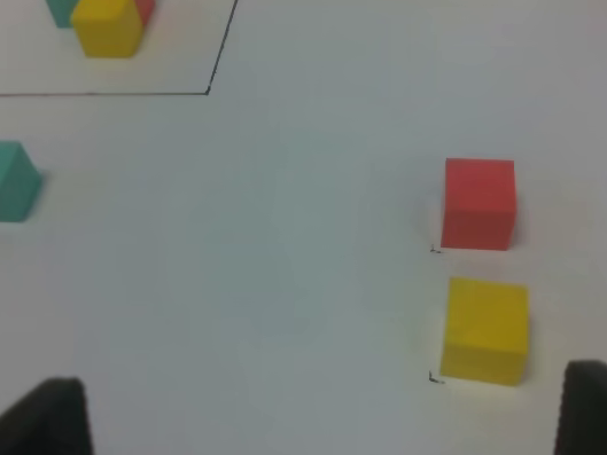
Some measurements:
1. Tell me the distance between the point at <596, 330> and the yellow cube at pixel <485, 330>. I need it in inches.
3
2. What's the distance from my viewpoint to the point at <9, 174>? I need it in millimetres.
415
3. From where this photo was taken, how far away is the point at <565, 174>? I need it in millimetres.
418
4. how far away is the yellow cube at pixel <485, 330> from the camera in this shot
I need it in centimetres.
32
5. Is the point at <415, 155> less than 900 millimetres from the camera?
Yep
